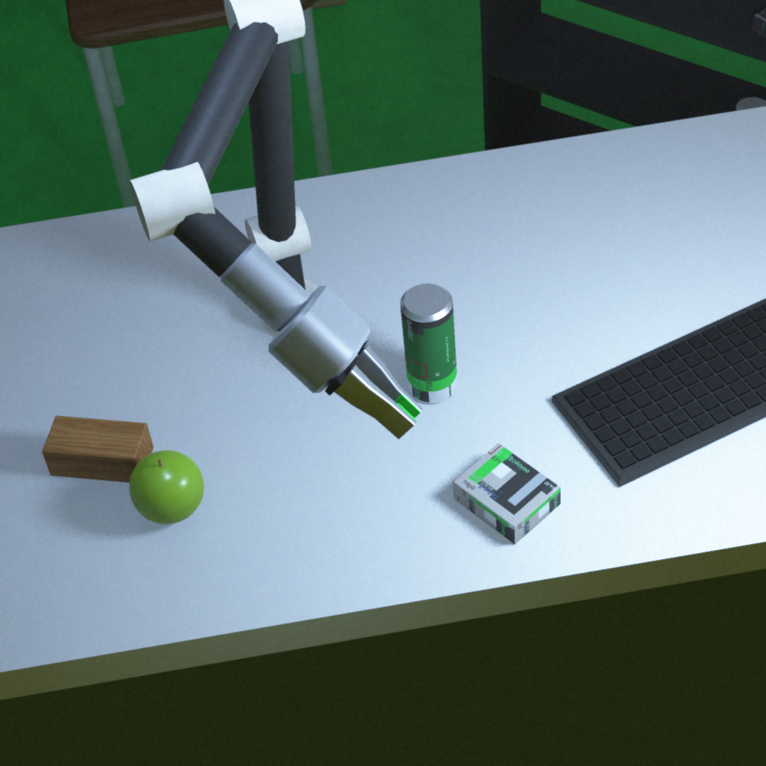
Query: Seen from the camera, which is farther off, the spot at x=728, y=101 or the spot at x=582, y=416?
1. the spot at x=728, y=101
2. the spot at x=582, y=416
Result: 1
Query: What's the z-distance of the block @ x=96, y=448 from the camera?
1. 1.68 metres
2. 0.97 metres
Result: 1
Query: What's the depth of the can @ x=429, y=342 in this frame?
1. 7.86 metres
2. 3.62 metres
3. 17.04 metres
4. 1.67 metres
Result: 4
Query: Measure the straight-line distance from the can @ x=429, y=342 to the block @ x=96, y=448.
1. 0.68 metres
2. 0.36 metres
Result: 2
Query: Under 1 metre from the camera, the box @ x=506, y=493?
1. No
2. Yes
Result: 1
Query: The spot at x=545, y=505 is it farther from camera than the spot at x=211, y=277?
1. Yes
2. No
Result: 2
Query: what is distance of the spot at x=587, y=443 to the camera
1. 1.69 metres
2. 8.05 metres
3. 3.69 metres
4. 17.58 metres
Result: 1
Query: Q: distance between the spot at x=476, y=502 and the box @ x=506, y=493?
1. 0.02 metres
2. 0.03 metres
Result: 2
